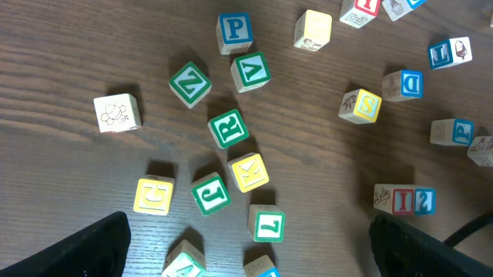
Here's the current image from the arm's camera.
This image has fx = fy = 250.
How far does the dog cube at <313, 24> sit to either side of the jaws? 0.069 meters to the right
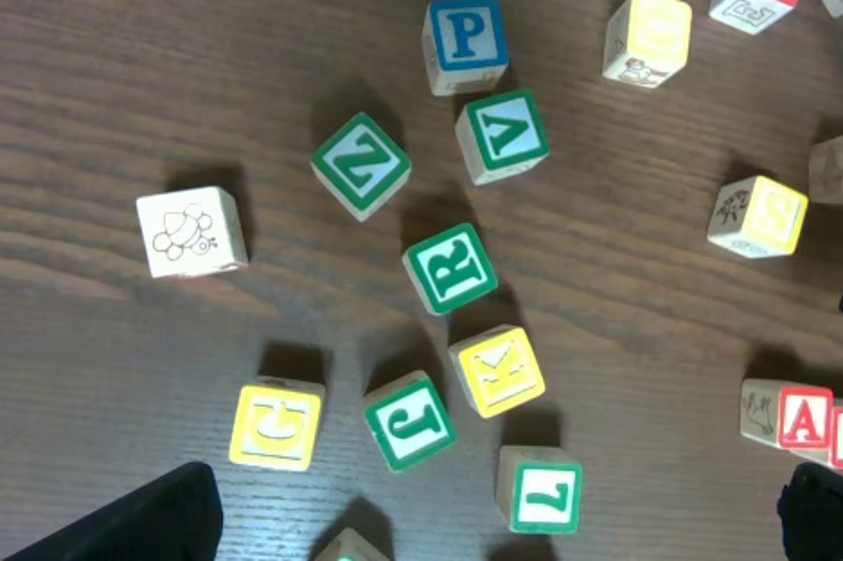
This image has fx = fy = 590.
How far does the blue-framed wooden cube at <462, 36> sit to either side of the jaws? 0.014 meters to the left
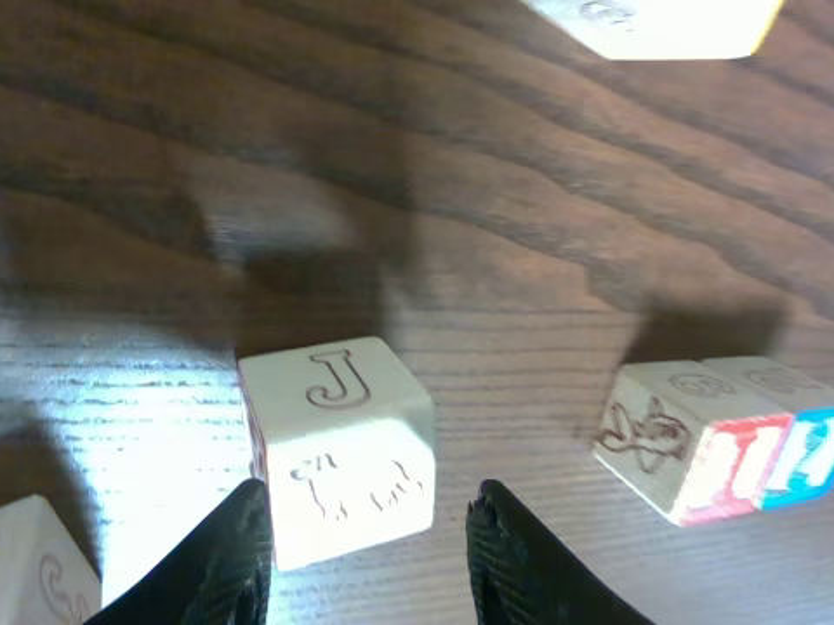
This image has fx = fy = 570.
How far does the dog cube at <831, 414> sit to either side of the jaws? 0.121 meters to the right
